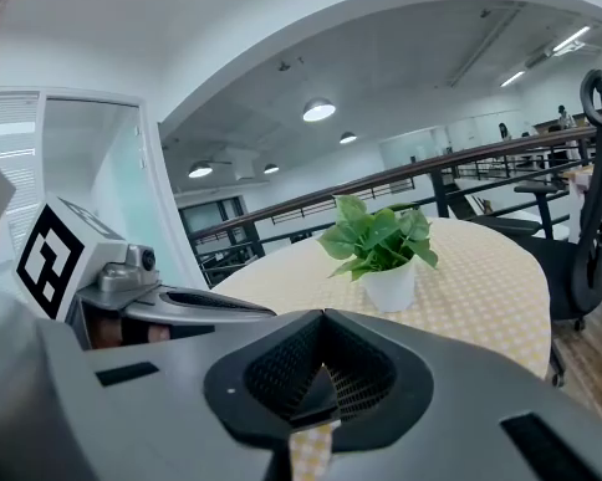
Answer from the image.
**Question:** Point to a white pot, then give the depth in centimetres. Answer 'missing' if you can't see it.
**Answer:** column 391, row 288, 27.9 cm

